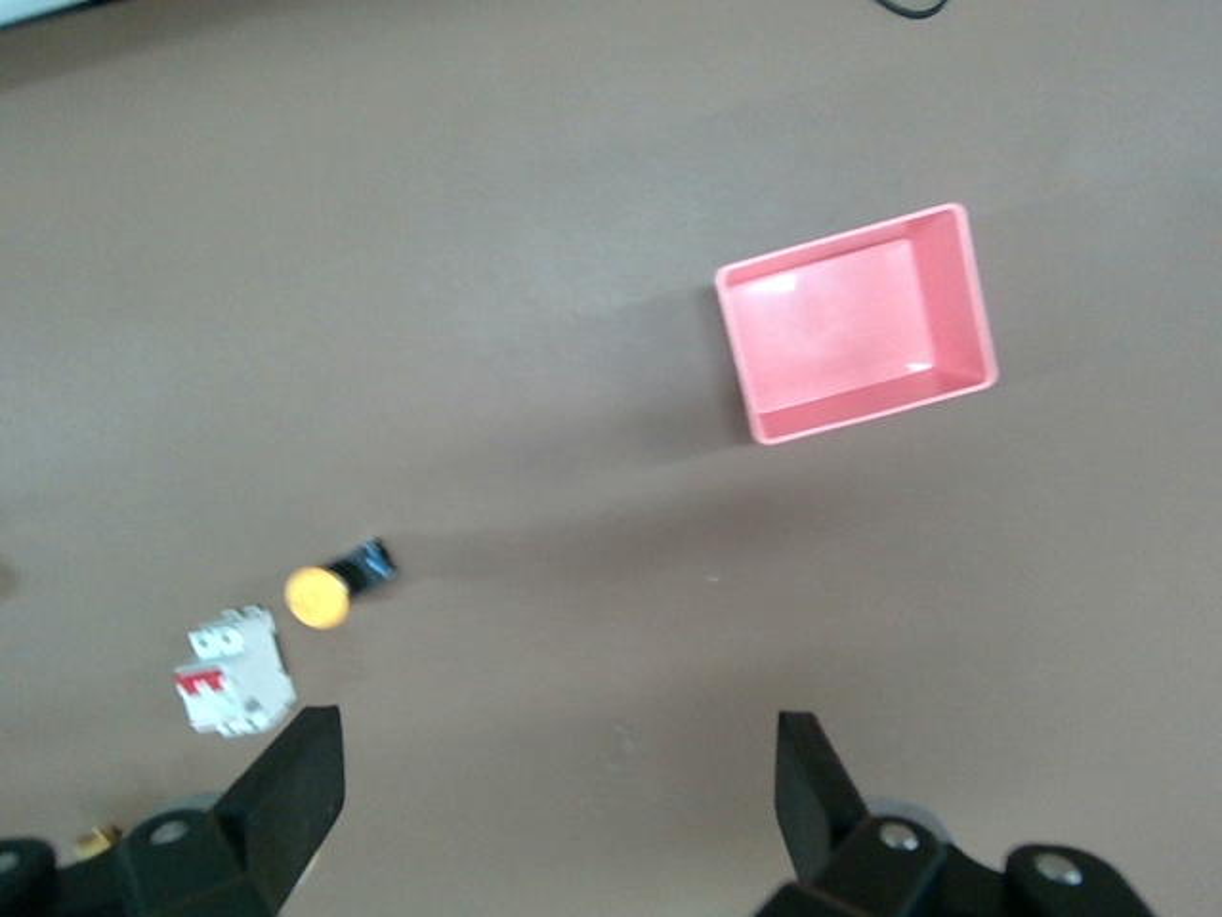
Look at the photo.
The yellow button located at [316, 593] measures 4.1 centimetres across.
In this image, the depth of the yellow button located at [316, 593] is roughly 47.0 centimetres.
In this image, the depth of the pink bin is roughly 49.9 centimetres.
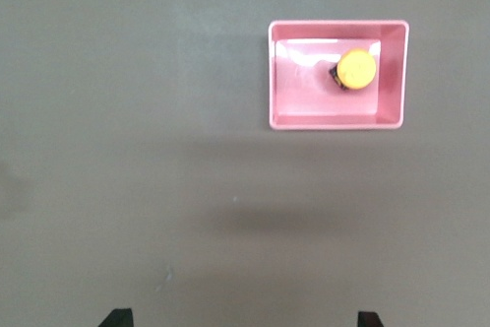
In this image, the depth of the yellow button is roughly 38.2 centimetres.
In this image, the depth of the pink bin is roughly 46.9 centimetres.
